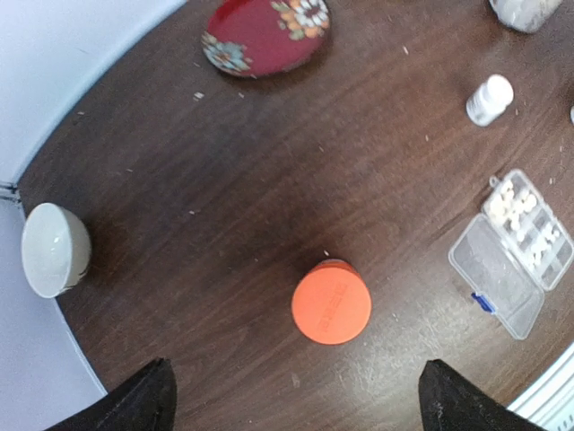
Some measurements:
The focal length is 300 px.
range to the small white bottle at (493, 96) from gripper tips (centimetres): 29.0
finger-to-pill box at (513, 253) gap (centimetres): 29.2
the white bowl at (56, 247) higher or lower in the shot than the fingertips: higher
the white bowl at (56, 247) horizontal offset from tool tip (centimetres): left: 32.8
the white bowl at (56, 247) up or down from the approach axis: down
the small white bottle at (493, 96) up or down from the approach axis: up
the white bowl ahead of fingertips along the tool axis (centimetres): 21.6
